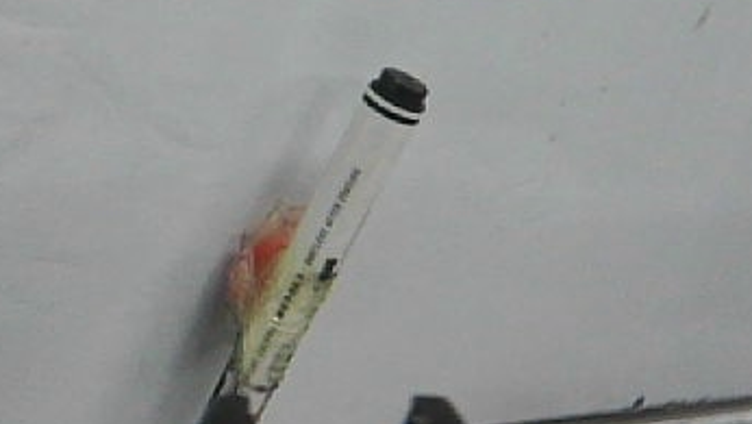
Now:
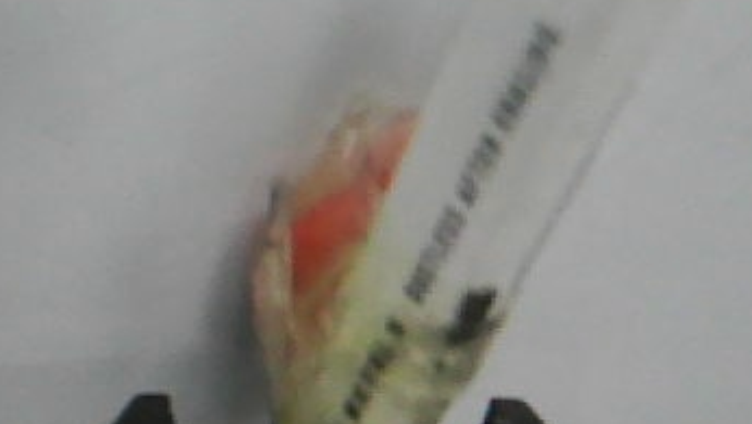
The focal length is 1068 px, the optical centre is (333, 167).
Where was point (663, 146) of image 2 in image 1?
[389, 222]
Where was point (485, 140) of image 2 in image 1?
[335, 205]
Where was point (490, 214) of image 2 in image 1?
[336, 230]
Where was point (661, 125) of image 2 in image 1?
[388, 212]
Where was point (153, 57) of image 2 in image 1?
[210, 178]
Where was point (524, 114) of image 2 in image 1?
[348, 195]
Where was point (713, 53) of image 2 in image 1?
[406, 183]
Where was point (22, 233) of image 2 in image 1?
[143, 252]
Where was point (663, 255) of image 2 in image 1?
[390, 273]
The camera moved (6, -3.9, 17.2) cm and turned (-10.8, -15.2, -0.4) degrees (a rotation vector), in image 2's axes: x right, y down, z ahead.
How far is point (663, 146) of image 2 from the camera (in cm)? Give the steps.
Same point in image 1: (389, 222)
Lens distortion: small
Corrected for the turn = (389, 222) rotated by (10.8, 15.2, 0.4) degrees = (687, 18)
Disparity in y = 18 - 146 = -128 px
Pixels from centre = 18 - 167 = -149 px
Depth = (focal length · move down - pixels from centre · move ahead) / disparity = (1068 · (-3.9) - (-149) · 17.2) / (-128) = (-4165.2 - (-2562.8)) / (-128) = -1602.4 / (-128) = 12.5 cm
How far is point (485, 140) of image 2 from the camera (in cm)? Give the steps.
Same point in image 1: (335, 205)
Lens distortion: small
Corrected for the turn = (335, 205) rotated by (10.8, 15.2, 0.4) degrees = (628, 0)
Disparity in x = 628 - 485 = 143 px
Pixels from centre = 628 - 333 = 295 px
Depth = (focal length · move right - pixels from centre · move ahead) / disparity = (1068 · 6 - 295 · 17.2) / 143 = (6408 - 5074) / 143 = 1334 / 143 = 9.3 cm
